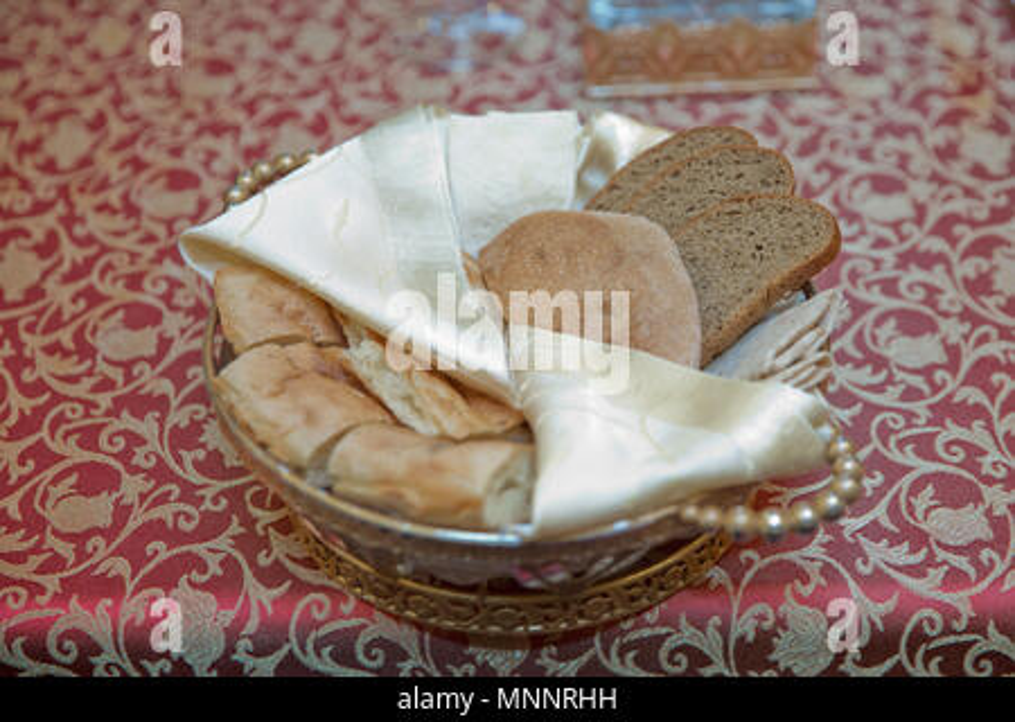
[request] What distance is the dark rye bread slice seen at 662,161 from the camera at?
[reply] Relative to the camera, the dark rye bread slice seen at 662,161 sits at a depth of 694 millimetres.
[request] Give me the depth of the pita bread seen at 601,271.
[reply] In this image, the depth of the pita bread seen at 601,271 is roughly 631 millimetres.
[request] What distance is the bread basket from the camera at?
[reply] The range from the camera to the bread basket is 541 millimetres.
[request] does the surface at 425,454 sit further than 340 millimetres away from the lens
[reply] yep
[request] Looking at this photo, what's the depth of the surface at 373,443?
[reply] The depth of the surface at 373,443 is 560 millimetres.
[request] Estimate how far from the lens the surface at 393,531 is.
[reply] From the lens, the surface at 393,531 is about 541 millimetres away.
